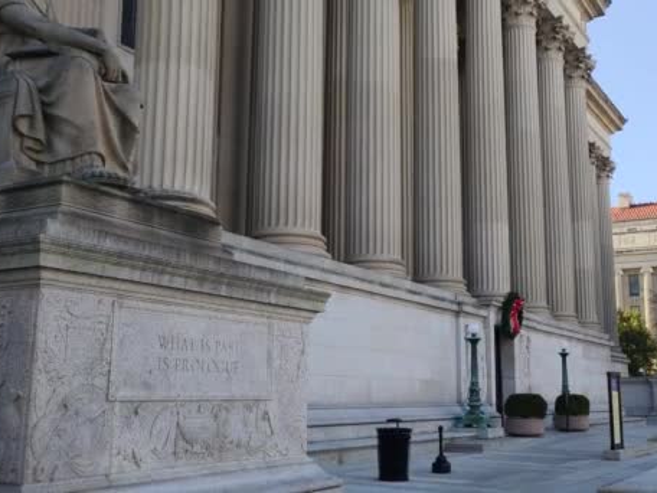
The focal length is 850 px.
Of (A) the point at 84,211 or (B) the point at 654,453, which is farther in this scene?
(B) the point at 654,453

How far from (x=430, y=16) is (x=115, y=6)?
10582mm

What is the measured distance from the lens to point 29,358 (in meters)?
5.61

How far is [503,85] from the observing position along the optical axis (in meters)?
31.5

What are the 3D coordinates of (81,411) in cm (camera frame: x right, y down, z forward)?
(-167, 112, 587)

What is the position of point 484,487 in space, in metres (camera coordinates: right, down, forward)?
(2.47, 3.82, 13.36)

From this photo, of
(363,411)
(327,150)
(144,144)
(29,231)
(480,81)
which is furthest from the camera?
(480,81)

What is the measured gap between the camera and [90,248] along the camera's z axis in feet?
19.4

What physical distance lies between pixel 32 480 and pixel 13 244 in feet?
5.01

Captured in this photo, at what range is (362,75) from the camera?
2216 cm

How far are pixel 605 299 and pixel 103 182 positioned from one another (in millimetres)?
45131

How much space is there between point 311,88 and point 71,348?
1416 centimetres

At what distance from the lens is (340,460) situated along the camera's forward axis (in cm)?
1600

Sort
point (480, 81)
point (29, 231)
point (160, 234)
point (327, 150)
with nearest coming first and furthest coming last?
point (29, 231), point (160, 234), point (327, 150), point (480, 81)

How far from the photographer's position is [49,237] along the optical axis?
223 inches

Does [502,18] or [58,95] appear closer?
[58,95]

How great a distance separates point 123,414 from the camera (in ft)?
20.4

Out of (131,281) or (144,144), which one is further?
(144,144)

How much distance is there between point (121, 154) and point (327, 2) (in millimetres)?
19261

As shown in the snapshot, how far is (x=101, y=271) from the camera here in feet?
19.8

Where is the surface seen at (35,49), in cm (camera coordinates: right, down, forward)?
(-238, -160, 704)

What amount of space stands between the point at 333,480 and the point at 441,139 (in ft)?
59.7

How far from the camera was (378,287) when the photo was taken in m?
20.1
